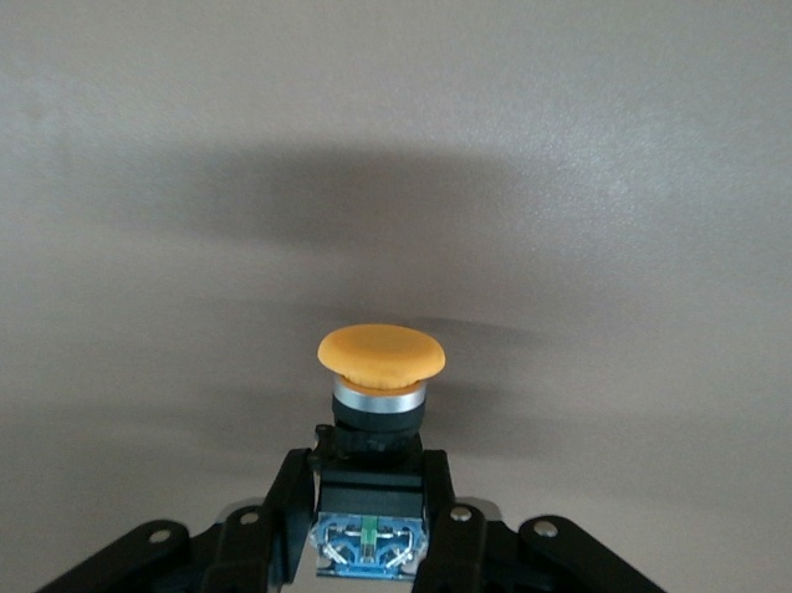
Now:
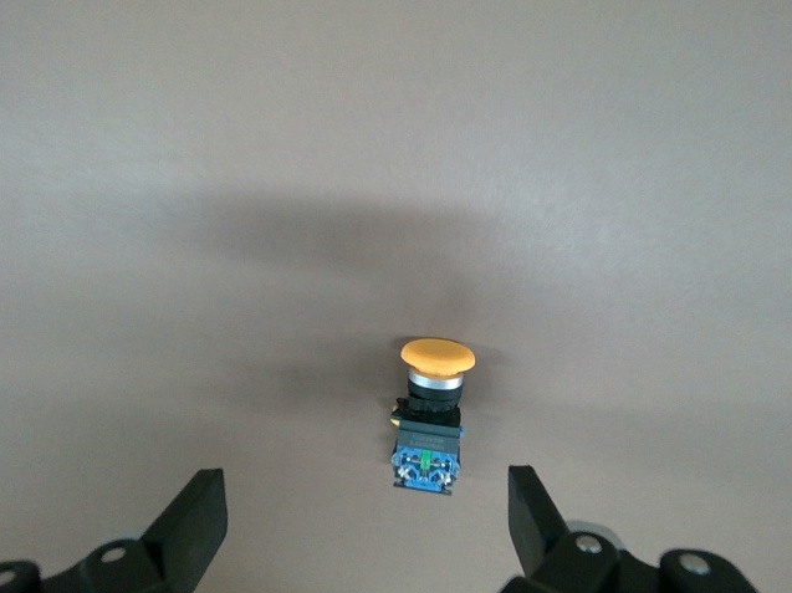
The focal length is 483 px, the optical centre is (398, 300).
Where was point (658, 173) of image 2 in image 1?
[743, 25]
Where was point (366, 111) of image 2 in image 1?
out of view
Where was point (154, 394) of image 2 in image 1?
[5, 402]
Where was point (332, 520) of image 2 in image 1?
hidden
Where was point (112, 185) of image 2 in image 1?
out of view
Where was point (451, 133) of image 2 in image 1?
out of view
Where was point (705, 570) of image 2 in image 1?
on the gripper
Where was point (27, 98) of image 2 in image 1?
out of view
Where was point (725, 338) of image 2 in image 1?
out of view
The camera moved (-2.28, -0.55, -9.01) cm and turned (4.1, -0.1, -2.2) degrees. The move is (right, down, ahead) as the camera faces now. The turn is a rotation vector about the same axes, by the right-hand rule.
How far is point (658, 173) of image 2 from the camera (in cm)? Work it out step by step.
Match in image 1: (743, 25)
Lens distortion: small
Without the rotation = (743, 25) rotated by (-4.1, 0.1, 2.2) degrees = (741, 82)
Parallax in y = 82 − 173 = -91 px
Pixels from centre = 82 − 300 = -218 px
Depth = (focal length × move down − pixels from centre × move ahead) / parallax = (483 × (-0.55) − (-218) × (-9.01)) / (-91) = (-265.65 − 1964.18) / (-91) = -2229.83 / (-91) = 24.5 cm
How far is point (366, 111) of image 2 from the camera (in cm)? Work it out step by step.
Match in image 1: out of view, so can't triangulate
Estimated depth ≈ 25.2 cm
